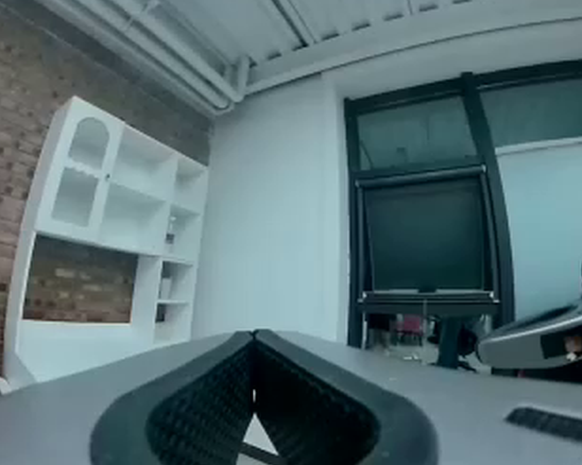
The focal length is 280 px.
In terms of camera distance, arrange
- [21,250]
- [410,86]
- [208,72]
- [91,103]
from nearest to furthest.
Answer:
[21,250] → [91,103] → [208,72] → [410,86]

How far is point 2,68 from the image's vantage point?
856mm

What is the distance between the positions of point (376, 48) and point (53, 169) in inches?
79.68

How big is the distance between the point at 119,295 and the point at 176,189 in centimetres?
78.8

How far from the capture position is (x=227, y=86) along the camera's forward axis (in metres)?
1.850

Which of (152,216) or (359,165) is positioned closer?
(152,216)

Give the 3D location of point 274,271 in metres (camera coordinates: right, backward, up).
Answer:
(-0.100, -1.833, -0.249)

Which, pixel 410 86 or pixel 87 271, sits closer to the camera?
pixel 87 271

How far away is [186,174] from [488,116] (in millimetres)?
2101

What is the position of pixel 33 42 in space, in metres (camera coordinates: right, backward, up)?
(-1.380, -0.970, 1.011)

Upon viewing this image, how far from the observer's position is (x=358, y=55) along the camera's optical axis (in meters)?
1.744

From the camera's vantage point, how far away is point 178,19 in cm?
161.1

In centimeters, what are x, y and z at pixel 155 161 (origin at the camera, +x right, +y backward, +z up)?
(-85.6, -165.2, 44.4)

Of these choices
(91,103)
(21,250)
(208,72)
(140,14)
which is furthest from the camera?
(208,72)

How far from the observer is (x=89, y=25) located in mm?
1163

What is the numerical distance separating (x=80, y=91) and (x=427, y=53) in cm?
220.5

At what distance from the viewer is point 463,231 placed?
173.4 cm

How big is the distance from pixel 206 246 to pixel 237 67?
4.897 feet

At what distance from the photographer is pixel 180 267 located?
174.7 cm

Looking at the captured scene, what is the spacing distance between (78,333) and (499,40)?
9.800ft

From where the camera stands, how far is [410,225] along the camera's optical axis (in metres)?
1.873

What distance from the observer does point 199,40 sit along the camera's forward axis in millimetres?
1828

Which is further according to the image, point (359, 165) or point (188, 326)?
point (359, 165)
